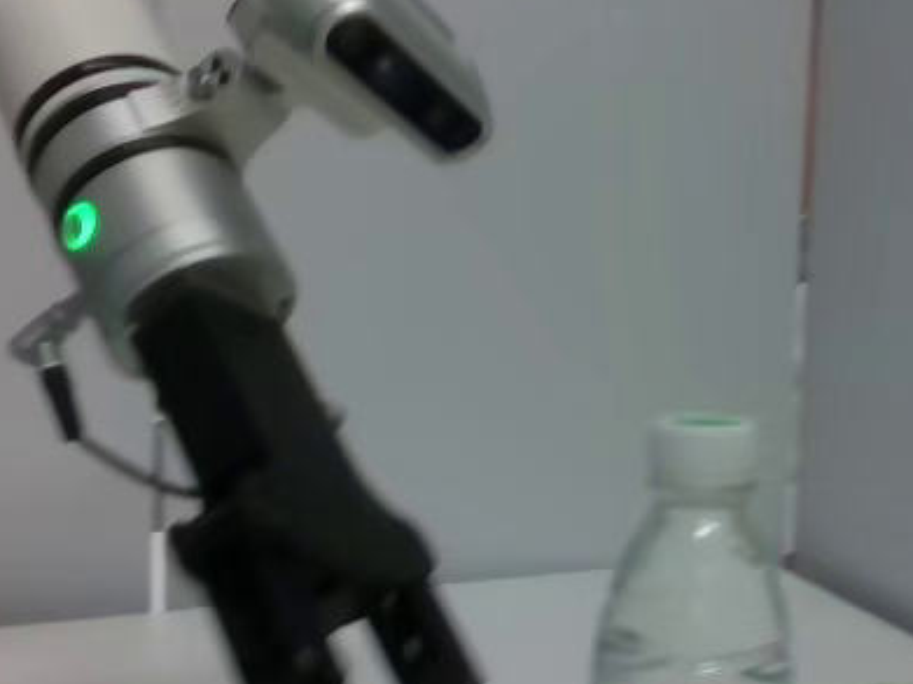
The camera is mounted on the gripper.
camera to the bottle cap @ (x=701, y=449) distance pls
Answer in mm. Close to 401 mm.
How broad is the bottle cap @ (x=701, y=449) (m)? 0.031 m or so.
